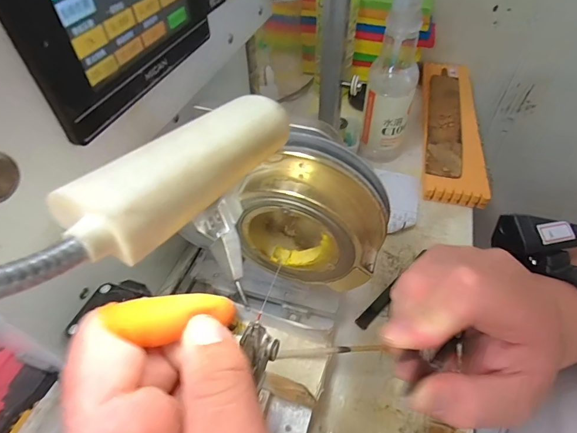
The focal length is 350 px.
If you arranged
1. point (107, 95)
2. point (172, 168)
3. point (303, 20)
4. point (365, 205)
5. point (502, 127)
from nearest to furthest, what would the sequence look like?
1. point (172, 168)
2. point (107, 95)
3. point (365, 205)
4. point (303, 20)
5. point (502, 127)

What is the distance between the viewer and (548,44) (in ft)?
1.706

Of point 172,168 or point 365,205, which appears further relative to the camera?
point 365,205

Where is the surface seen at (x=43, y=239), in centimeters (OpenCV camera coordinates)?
(-11.3, 1.1, 17.4)

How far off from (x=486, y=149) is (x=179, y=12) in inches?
26.73

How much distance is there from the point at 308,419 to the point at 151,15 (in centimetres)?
29.7

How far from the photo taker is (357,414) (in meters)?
0.294

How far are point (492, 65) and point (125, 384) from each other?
2.247 ft

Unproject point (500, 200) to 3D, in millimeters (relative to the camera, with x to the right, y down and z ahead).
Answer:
(497, -39, 794)

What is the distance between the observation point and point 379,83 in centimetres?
43.9

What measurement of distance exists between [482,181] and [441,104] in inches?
5.80

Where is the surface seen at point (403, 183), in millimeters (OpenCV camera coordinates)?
(155, -45, 464)

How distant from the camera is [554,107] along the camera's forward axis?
59.5 centimetres

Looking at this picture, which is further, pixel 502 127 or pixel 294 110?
pixel 502 127

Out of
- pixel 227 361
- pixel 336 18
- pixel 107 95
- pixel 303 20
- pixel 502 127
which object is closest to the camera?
pixel 227 361

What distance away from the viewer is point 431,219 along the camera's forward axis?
0.429m

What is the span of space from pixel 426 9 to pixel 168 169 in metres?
0.542

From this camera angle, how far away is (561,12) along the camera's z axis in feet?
1.563

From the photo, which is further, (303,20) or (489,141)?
(489,141)

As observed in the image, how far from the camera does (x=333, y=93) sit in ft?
1.224

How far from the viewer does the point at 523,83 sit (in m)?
0.580

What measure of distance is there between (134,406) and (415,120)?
0.535 metres

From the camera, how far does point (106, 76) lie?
18.4cm
